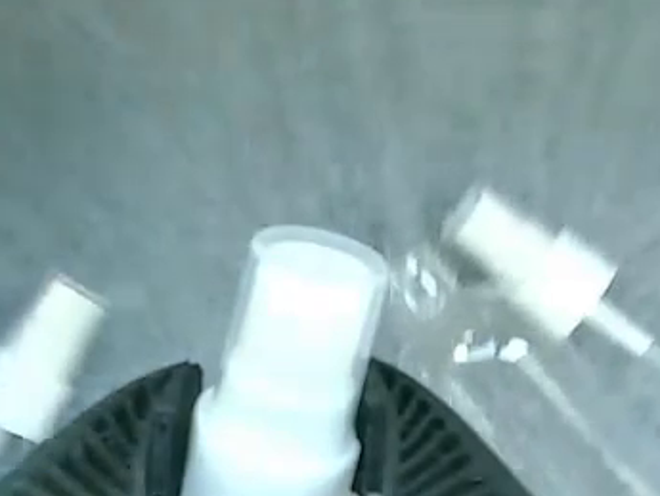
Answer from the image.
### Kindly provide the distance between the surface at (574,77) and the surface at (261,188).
About 8.9 centimetres

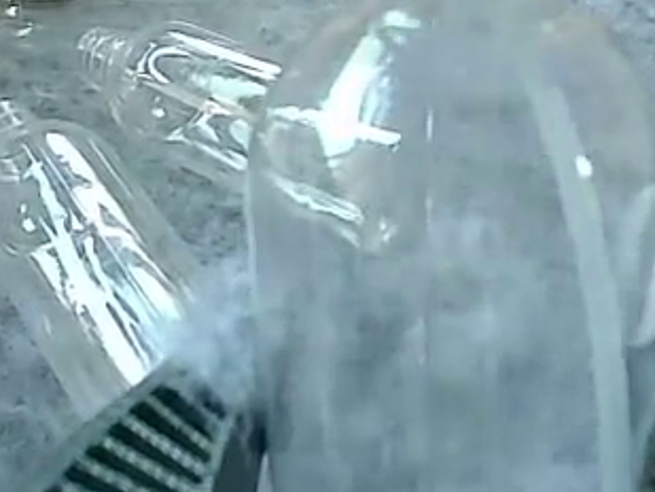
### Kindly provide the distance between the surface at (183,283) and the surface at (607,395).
About 17.1 centimetres

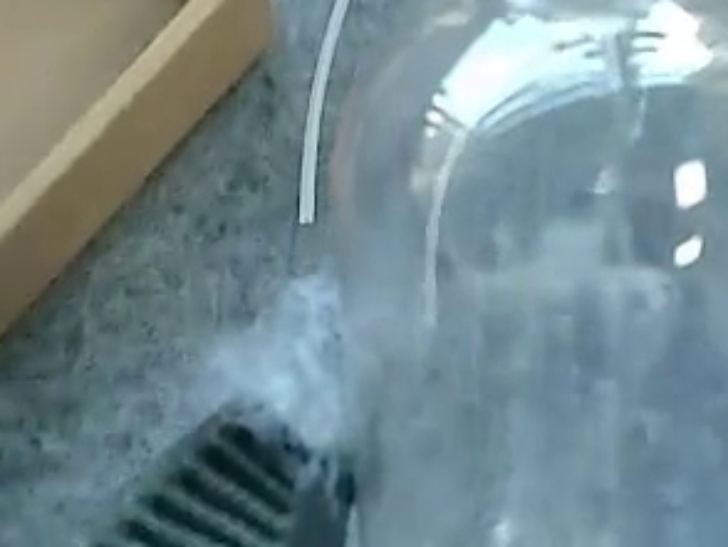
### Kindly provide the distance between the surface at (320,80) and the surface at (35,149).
About 7.1 centimetres

